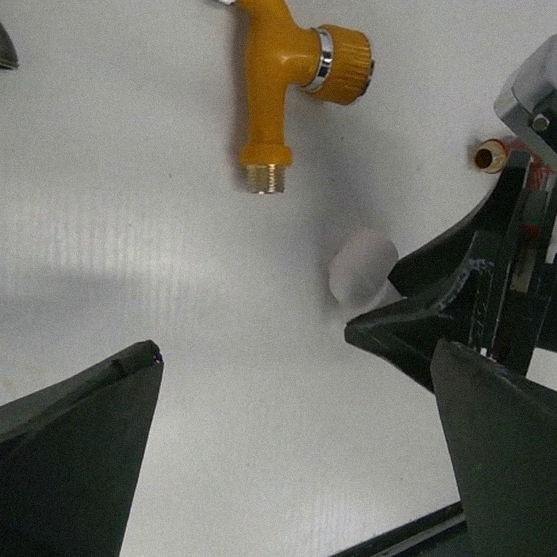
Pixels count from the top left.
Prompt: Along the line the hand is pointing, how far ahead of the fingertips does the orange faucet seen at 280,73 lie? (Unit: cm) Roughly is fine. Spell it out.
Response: fifteen centimetres

